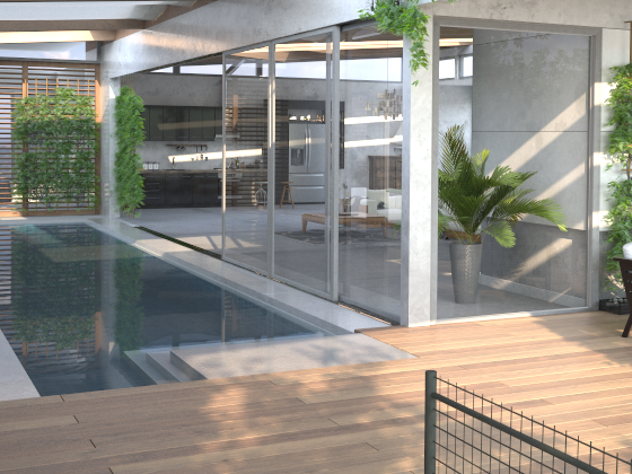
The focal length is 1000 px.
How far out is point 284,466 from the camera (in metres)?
5.00

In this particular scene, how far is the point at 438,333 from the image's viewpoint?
27.1 ft

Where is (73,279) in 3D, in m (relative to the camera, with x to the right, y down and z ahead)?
(-2.82, 0.48, 12.04)

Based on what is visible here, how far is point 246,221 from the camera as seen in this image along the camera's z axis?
12408 mm

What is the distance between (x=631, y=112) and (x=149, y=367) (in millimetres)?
4926

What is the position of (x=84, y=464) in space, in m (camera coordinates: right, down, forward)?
(-1.12, 1.10, 5.08)

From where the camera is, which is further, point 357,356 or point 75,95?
point 75,95

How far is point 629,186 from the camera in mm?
9113

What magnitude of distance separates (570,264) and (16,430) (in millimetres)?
5380

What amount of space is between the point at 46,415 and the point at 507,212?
14.9ft

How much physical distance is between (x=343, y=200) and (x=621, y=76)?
2927mm

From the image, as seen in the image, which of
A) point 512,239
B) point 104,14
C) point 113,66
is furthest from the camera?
point 113,66

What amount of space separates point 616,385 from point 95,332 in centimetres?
451

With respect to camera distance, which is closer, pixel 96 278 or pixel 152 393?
pixel 152 393

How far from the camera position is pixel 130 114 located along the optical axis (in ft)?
61.3

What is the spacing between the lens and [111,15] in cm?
1589

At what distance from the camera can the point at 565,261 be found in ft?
30.1

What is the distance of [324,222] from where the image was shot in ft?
33.3

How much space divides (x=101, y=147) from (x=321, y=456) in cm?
1649

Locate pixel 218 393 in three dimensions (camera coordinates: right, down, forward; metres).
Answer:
(-0.60, 0.97, 6.41)

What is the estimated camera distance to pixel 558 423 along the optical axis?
5660 millimetres

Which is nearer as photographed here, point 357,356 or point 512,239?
point 357,356

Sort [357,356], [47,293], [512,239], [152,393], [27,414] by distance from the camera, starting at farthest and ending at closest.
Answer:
[47,293] → [512,239] → [357,356] → [152,393] → [27,414]
